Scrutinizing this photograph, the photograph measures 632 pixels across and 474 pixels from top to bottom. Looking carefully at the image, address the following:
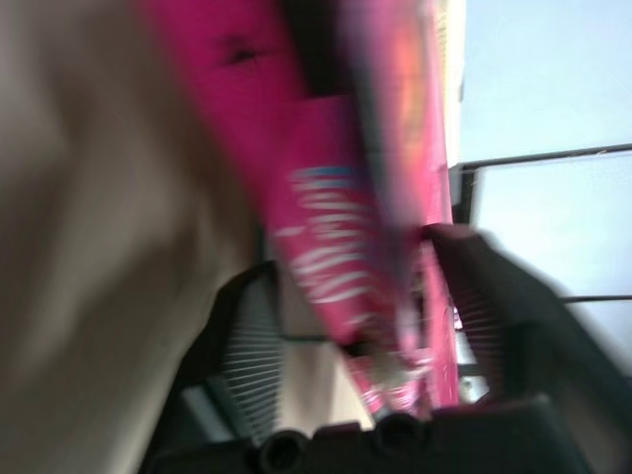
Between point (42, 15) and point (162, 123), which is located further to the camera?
point (162, 123)

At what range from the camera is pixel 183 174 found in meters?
0.106

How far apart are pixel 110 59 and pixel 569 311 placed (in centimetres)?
11.0

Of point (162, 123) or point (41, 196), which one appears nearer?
point (41, 196)

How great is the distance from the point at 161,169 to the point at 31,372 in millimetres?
52

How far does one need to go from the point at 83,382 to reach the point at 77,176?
43 mm

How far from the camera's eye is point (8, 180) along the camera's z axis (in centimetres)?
6.6

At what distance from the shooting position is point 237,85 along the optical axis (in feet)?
0.260

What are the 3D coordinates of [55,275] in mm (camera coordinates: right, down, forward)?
(-51, 7, 75)

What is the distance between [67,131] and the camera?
0.250ft

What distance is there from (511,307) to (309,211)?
4.6 centimetres

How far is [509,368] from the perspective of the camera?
0.252 ft

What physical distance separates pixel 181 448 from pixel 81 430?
30mm

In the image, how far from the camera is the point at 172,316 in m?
0.101

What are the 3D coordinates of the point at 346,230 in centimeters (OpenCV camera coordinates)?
(0.7, -0.2, 8.9)

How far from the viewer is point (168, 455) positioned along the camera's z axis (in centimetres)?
6.5

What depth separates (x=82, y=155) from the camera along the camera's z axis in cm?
8.0

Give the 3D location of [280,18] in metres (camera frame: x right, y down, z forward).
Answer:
(-0.007, -0.041, 0.072)

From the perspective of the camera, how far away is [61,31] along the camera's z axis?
0.074 meters

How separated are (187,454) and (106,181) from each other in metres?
0.058
